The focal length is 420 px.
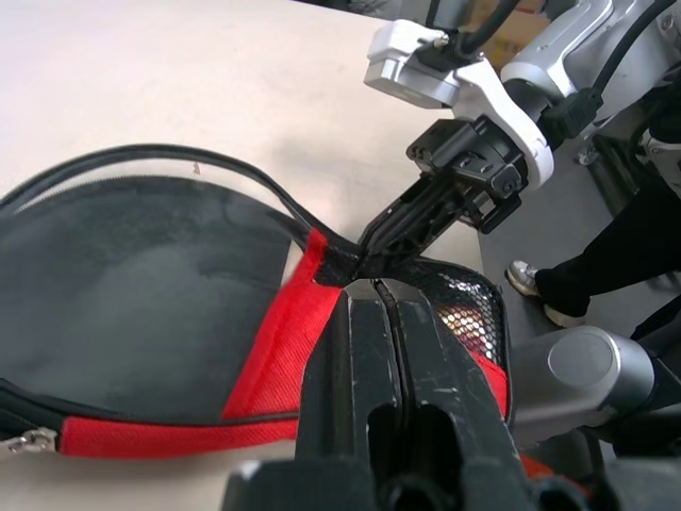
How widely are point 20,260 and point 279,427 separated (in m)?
0.159

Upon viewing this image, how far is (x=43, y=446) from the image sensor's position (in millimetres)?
139

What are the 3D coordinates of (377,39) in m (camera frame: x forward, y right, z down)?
(0.223, 0.020, -0.116)

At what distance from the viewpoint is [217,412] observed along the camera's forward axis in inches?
6.85

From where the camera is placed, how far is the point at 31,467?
0.503 ft

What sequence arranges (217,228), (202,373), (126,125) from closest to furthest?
(202,373) < (217,228) < (126,125)

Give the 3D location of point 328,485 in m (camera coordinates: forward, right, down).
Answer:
(0.049, -0.001, 0.027)

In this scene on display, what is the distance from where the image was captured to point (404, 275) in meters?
0.215

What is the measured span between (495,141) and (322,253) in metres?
0.106

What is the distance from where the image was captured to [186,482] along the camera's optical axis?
15.9 cm

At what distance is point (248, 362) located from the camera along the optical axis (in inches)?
7.48

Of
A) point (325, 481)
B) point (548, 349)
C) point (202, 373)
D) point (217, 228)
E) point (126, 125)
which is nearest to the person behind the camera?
point (325, 481)

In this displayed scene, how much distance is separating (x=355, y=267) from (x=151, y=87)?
0.274m

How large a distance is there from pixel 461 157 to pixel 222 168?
0.167m

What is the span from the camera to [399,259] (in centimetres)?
22.8

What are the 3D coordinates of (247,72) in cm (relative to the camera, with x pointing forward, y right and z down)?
(42.5, -9.3, -18.7)

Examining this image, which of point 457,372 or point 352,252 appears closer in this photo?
point 457,372

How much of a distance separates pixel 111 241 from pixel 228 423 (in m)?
0.126

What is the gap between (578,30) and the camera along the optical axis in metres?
0.223

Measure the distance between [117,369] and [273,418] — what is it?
0.073 metres

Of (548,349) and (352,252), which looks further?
(548,349)

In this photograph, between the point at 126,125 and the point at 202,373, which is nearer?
the point at 202,373

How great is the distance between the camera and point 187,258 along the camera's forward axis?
0.221 metres
